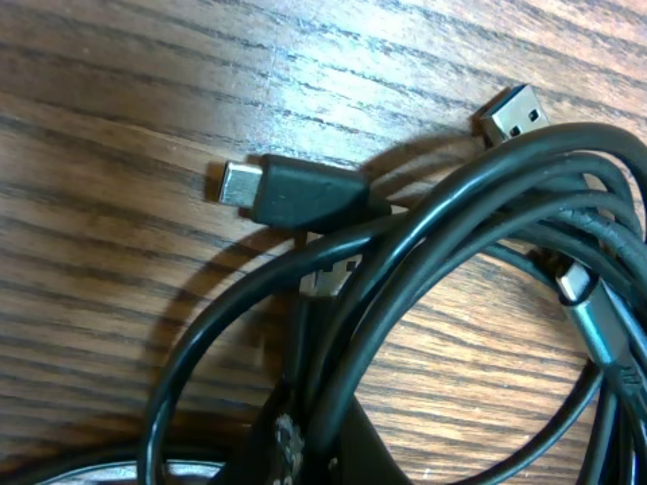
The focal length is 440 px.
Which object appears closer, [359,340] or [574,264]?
[359,340]

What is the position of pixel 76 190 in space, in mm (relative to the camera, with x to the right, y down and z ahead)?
(-43, -9, 76)

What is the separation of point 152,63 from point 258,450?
0.213 feet

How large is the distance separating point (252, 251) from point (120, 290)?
2.6 cm

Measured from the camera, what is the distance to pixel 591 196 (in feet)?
0.301

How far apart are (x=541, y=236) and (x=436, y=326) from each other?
0.031 meters

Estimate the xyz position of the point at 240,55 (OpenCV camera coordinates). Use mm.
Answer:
(-15, -34, 79)

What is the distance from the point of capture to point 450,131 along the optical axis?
9.5 centimetres

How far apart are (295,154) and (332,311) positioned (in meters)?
0.031

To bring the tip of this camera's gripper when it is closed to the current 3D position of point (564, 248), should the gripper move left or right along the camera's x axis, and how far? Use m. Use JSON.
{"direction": "right", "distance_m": 0.056}

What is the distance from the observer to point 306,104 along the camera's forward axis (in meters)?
0.084

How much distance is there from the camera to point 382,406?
10.5 cm

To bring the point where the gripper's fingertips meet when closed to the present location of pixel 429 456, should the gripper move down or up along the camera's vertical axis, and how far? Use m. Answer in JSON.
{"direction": "down", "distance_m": 0.021}

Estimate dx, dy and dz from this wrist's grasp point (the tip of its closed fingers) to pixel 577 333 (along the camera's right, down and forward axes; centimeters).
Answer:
(6.5, -1.1, 1.4)

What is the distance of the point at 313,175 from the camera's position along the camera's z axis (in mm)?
82

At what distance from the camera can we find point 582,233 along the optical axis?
0.100m

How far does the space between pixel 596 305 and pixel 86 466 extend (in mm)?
117

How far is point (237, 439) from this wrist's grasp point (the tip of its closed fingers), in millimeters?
19

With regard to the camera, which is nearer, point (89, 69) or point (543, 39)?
point (89, 69)

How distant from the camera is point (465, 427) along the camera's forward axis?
115 mm

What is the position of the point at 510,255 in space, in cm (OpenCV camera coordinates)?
(4.3, 0.3, 10.1)

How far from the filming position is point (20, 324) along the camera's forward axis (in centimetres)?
7.7

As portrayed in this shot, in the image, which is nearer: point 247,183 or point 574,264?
point 247,183

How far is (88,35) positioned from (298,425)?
0.246ft

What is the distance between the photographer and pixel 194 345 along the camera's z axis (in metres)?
0.084
